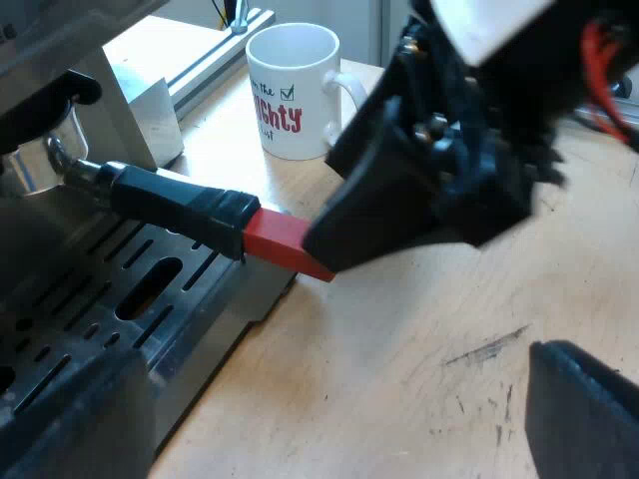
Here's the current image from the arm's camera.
(1) Say the depth of the espresso machine. Report lengths in centimetres.
Solution: 37.4
(2) How wide must the gripper open to fit around the white mug? Report lengths in centimetres.
Solution: 9.8
(3) How far into the scene is the holder, counting from the camera? Report lengths in centimetres.
Solution: 29.2
